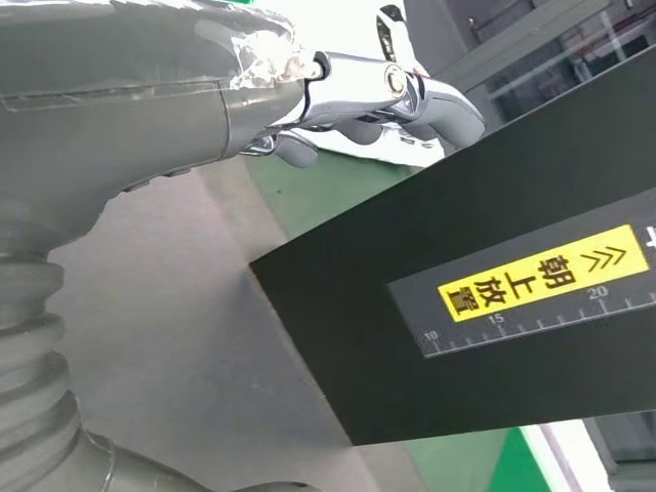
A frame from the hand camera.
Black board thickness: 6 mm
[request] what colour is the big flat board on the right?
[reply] The board is black.
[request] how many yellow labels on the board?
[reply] Just one.
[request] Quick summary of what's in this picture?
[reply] A grey robotic hand is next to a large black board that has a ruler scale and a yellow label with Chinese characters, with a grey and green floor below.
[request] How far away does the yellow label @ (537, 275) sit from the point where this was shot? A rough figure will do.
[reply] 175 mm
[request] What's the spatial distance between the yellow label @ (537, 275) and the point at (593, 306)? A rough figure will do.
[reply] 24 mm
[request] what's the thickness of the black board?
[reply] The black board is 6 mm thick.
